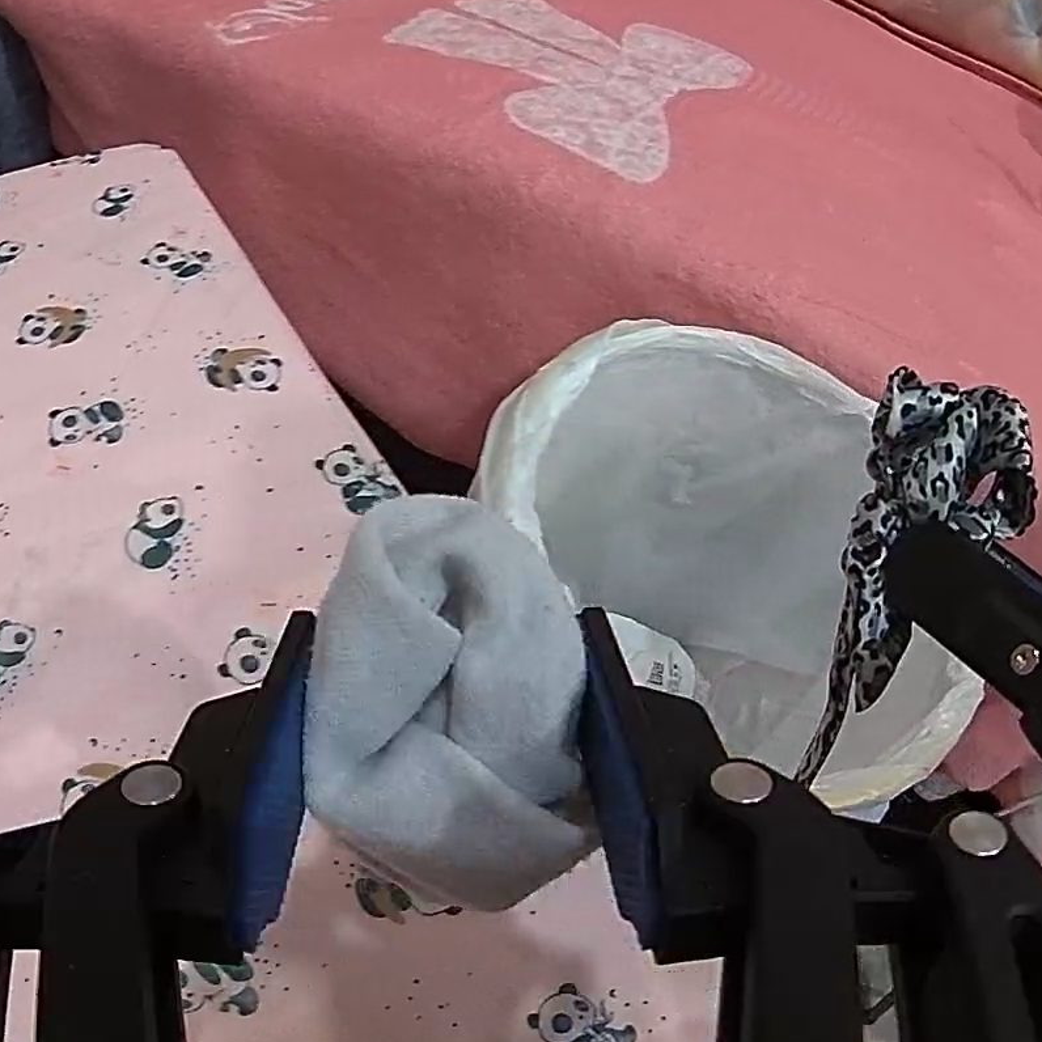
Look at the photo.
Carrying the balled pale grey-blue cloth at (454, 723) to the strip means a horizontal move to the right in the frame.
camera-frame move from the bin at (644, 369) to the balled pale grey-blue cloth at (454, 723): 9.7 cm left, 6.6 cm down and 30.4 cm back
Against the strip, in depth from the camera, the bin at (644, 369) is farther.
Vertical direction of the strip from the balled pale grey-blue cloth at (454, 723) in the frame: up
